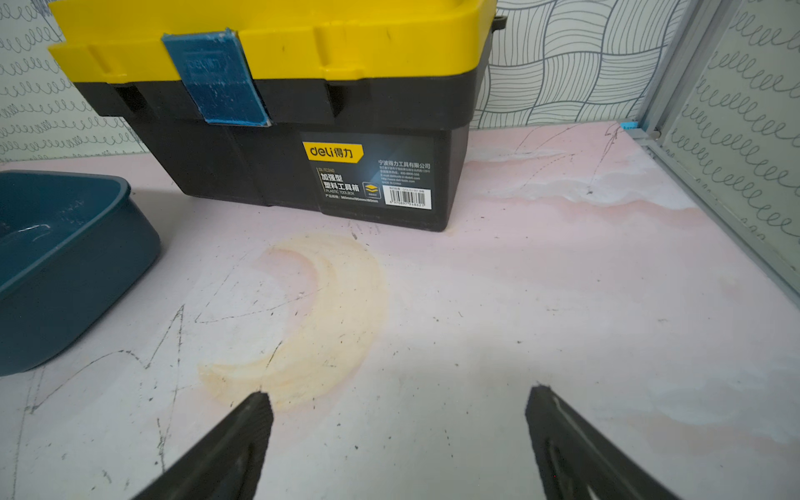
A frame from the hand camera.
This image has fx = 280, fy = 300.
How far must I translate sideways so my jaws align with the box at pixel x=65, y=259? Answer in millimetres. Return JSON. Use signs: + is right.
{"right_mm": -241}
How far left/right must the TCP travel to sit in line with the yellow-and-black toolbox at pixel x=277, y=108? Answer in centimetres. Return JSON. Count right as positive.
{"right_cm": -8.7}
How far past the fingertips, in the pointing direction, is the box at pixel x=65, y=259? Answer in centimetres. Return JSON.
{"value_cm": 11.1}
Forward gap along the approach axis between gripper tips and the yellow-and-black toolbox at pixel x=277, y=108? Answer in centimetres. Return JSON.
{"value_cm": 15.6}
